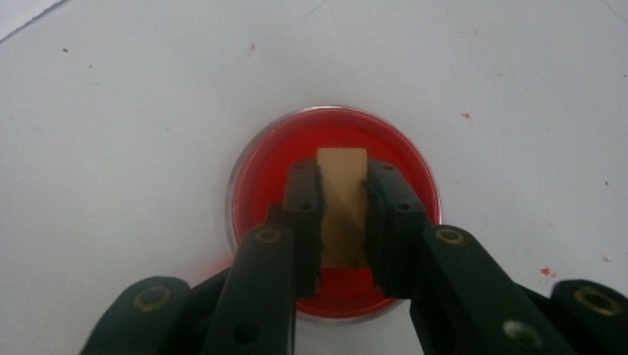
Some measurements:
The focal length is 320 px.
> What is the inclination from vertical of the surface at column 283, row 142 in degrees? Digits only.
66
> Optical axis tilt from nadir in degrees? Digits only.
14
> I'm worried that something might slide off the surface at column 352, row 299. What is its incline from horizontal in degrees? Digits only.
13
